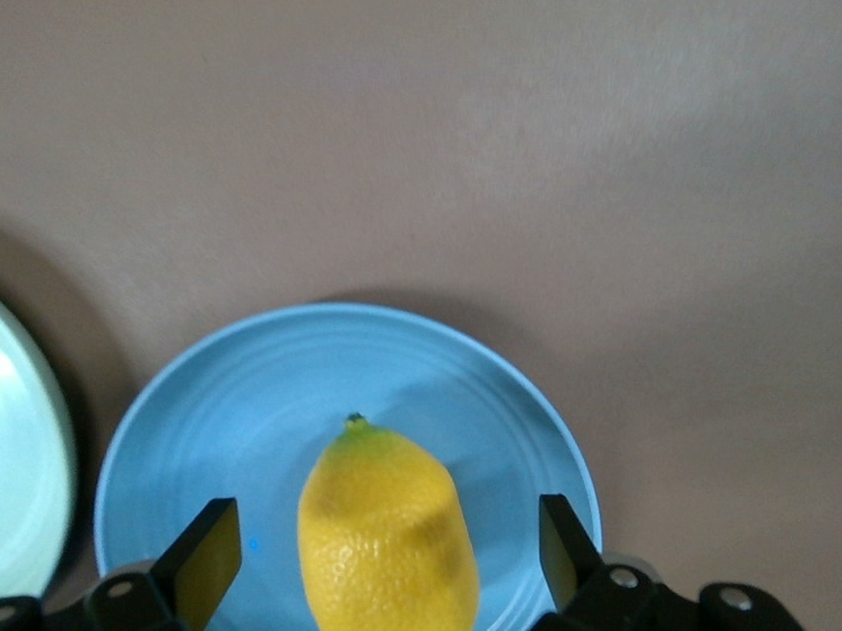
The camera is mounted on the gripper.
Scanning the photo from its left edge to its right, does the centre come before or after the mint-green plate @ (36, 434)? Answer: after
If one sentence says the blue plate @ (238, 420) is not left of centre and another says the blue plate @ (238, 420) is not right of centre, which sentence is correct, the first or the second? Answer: the second
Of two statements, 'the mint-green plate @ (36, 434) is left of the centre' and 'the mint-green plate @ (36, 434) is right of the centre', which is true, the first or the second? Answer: the first
